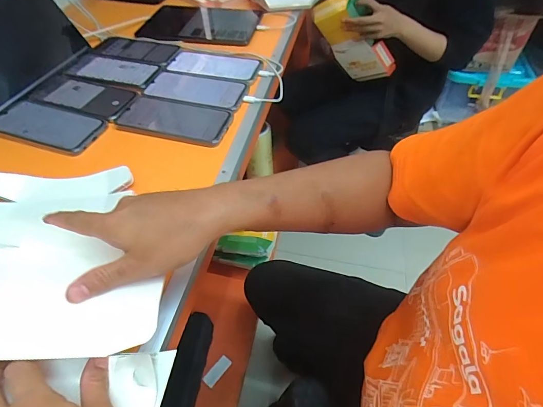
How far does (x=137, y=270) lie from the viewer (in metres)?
0.283

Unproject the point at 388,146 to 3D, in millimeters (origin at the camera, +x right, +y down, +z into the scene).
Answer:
(390, -195, 1159)

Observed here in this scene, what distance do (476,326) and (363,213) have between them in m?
0.147

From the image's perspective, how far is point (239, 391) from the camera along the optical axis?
895 mm

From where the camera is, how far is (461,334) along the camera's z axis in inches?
10.35

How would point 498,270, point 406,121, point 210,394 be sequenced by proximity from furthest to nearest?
point 406,121
point 210,394
point 498,270

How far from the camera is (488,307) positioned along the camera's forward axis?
24.6 centimetres

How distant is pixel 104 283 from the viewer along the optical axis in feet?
0.915

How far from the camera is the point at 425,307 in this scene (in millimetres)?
349

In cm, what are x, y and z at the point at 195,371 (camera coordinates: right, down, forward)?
(-19.4, 42.8, 90.0)

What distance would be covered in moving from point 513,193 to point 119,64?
2.094ft

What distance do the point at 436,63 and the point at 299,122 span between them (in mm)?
430

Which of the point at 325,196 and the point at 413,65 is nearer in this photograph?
the point at 325,196

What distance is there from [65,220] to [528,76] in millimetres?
1959

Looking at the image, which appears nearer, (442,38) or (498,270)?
(498,270)

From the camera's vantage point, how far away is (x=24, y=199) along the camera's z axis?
42.2cm

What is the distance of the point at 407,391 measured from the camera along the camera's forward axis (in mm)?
307

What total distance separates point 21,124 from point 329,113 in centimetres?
84.2

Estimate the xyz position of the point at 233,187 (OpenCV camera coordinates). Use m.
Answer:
(-0.034, -0.015, 0.310)

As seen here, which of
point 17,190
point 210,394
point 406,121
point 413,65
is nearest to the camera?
point 17,190

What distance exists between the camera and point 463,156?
0.967 feet

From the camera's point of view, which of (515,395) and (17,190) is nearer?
(515,395)

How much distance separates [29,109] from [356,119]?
892mm
